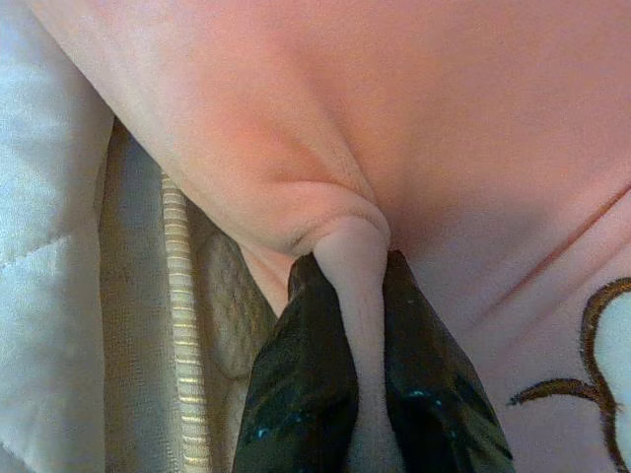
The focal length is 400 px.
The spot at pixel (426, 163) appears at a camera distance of 8.9 cm.
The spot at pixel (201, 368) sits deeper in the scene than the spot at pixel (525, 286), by 8.7 cm.
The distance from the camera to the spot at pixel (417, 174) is 9.0 cm.
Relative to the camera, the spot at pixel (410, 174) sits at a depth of 8.9 cm.
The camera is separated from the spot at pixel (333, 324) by 6.5 cm.
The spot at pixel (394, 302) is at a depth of 6.8 cm.
